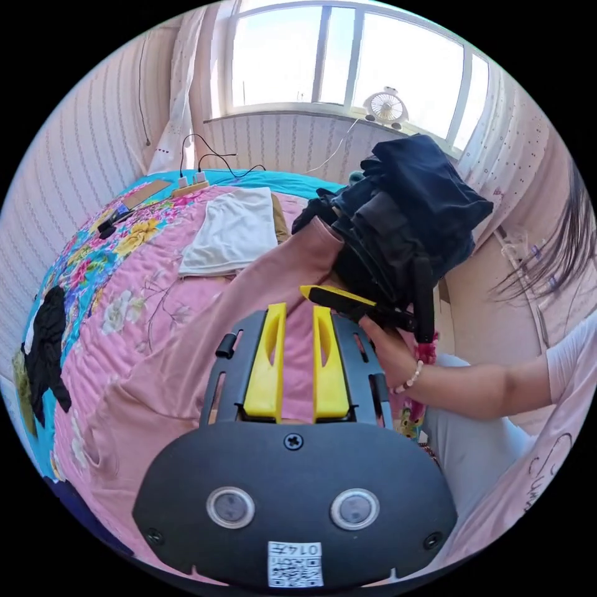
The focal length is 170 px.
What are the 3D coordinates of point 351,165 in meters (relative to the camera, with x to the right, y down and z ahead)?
(0.394, -1.074, 1.064)

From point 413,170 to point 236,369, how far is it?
33.0cm

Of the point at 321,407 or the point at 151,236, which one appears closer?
the point at 321,407

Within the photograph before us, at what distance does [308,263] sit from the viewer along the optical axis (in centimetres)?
37.7

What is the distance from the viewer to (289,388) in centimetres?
24.2

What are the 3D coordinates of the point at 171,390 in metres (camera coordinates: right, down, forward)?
(-0.211, 0.141, 0.217)

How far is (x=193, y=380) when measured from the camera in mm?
231

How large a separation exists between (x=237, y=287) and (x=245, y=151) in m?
1.67

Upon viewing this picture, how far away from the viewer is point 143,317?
322 mm

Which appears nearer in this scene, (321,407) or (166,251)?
(321,407)

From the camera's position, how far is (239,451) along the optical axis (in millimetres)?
41

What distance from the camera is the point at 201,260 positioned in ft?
1.32

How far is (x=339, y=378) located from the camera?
7.3 centimetres

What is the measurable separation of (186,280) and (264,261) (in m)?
0.22

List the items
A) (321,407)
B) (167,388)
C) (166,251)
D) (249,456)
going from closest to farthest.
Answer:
1. (249,456)
2. (321,407)
3. (167,388)
4. (166,251)

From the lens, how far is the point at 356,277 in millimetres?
341

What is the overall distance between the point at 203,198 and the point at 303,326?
0.78 m

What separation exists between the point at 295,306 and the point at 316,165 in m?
1.43

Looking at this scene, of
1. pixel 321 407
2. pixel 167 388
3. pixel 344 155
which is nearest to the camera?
pixel 321 407

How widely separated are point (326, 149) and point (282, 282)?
137.2 centimetres

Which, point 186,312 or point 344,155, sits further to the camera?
point 344,155

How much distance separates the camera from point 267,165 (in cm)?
126.3

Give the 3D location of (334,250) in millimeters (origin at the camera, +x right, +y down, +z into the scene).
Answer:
(71, -111, 349)
